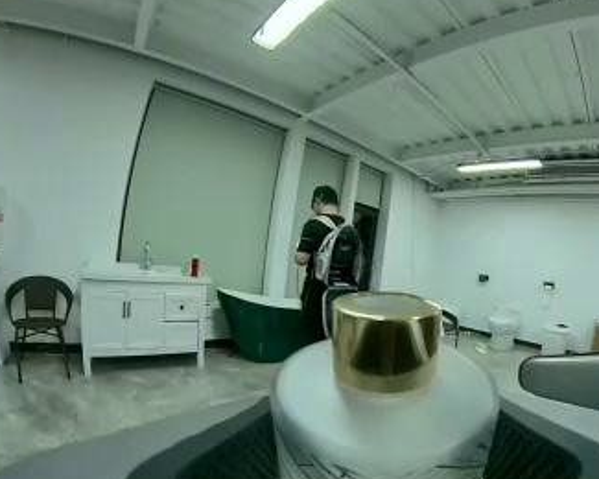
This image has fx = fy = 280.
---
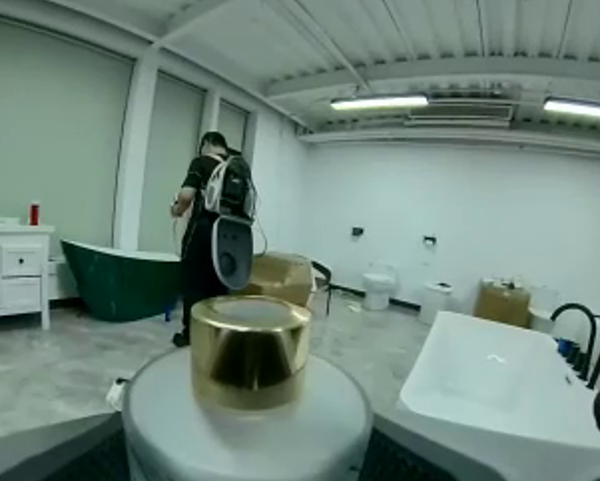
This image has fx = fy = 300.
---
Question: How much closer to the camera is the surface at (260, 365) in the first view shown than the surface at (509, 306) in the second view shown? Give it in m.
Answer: 0.68 m

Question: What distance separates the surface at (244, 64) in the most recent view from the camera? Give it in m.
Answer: 3.49 m

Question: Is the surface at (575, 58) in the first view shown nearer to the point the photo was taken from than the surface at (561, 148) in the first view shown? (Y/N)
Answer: Y

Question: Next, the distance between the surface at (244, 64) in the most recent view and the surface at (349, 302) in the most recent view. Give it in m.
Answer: 3.56 m

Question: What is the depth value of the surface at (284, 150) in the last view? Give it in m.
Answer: 4.93 m

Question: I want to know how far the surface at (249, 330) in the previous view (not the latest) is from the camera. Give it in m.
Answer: 2.60 m

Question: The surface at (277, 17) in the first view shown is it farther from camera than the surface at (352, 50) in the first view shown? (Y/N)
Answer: N

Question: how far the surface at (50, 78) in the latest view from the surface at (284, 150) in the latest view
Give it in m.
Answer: 3.49 m

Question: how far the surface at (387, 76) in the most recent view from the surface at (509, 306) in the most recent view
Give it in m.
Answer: 2.94 m

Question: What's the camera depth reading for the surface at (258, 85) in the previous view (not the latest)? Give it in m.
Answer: 2.93 m

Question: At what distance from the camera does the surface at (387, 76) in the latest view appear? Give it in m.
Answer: 3.20 m

